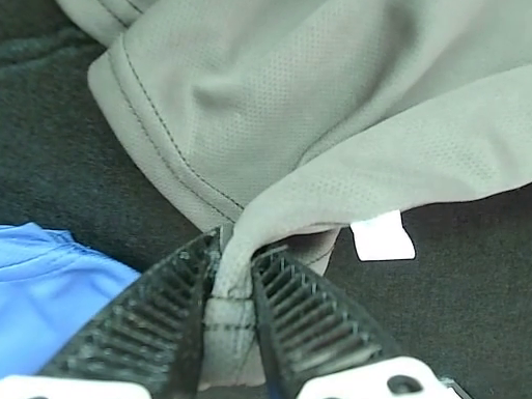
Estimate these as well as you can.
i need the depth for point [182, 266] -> about 11 cm
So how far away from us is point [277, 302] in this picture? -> about 10 cm
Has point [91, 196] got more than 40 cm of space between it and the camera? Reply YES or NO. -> NO
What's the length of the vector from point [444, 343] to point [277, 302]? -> about 18 cm
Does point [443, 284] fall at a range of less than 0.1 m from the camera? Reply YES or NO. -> NO
